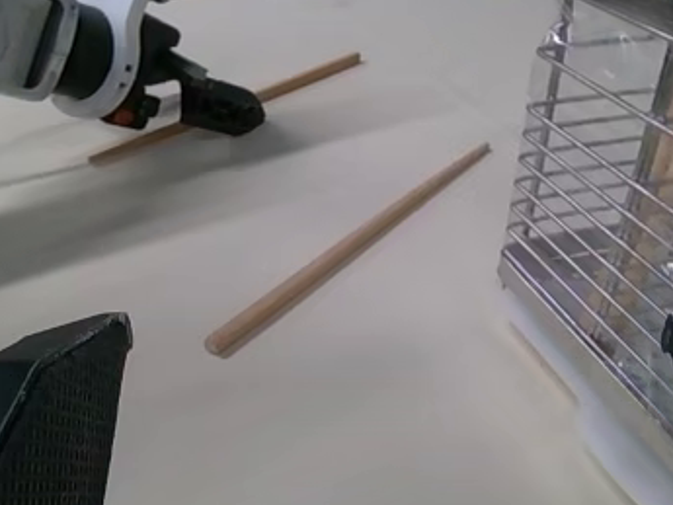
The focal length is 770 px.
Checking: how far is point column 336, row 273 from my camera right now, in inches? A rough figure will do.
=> The z-distance from the camera to point column 336, row 273 is 14in.
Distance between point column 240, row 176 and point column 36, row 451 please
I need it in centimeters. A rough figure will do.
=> Measured in 3D, the distance from point column 240, row 176 to point column 36, row 451 is 37cm.
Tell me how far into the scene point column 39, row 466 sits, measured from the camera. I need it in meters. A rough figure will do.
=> Looking through the camera, point column 39, row 466 is about 0.07m away.
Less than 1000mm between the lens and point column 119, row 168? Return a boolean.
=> true
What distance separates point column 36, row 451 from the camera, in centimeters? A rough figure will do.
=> From where the picture was taken, point column 36, row 451 is about 7cm away.
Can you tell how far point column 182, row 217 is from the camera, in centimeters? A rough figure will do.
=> In this image, the depth of point column 182, row 217 is roughly 39cm.
